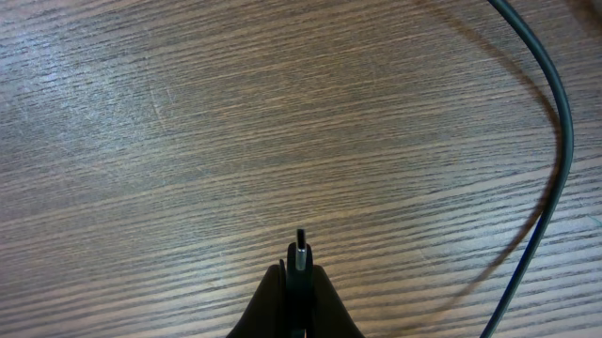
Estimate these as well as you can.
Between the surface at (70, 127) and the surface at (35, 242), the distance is 73 mm.
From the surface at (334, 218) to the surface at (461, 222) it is 67 mm.
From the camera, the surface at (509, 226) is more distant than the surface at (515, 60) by 24 mm.
